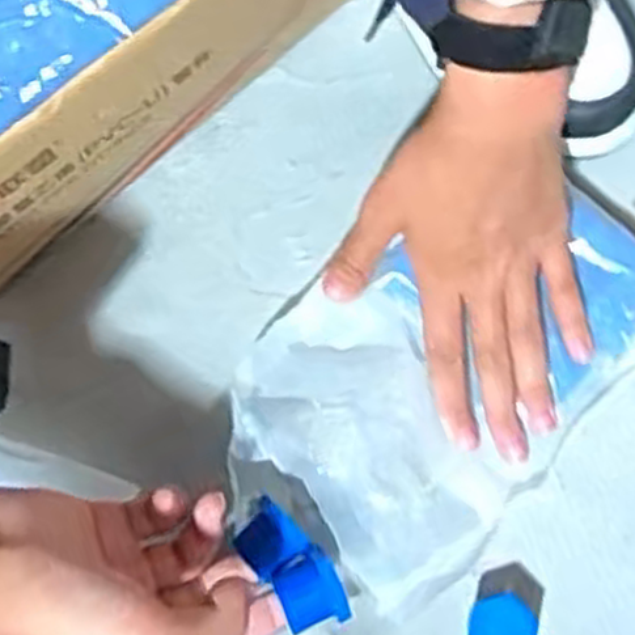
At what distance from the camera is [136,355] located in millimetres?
507

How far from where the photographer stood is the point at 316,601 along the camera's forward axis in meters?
0.427

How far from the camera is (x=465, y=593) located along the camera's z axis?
48.1 centimetres

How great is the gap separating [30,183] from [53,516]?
13.7 cm

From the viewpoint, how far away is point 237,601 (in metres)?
0.386

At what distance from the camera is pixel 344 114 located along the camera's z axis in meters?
0.516

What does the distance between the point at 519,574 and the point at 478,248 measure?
0.153m

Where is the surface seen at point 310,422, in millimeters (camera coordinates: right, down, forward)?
(-3, 46, 467)

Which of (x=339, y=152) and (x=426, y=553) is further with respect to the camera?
(x=339, y=152)

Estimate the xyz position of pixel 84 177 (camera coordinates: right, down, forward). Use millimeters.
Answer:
(-107, -65, 461)

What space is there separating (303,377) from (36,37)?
0.198 metres

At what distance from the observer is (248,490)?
0.452 m

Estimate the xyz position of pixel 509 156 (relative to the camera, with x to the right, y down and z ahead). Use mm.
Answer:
(80, -67, 409)

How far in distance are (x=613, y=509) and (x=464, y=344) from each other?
107 millimetres

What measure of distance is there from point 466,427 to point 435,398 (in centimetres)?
1.9

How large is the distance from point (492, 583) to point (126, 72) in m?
0.281

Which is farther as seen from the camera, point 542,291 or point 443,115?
point 542,291

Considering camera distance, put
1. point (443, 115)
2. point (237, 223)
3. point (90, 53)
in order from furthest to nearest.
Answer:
1. point (237, 223)
2. point (90, 53)
3. point (443, 115)

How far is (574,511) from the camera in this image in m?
0.488

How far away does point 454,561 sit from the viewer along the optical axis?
1.498 feet

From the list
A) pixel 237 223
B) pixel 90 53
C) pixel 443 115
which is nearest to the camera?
pixel 443 115

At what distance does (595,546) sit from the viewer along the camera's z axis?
486 millimetres
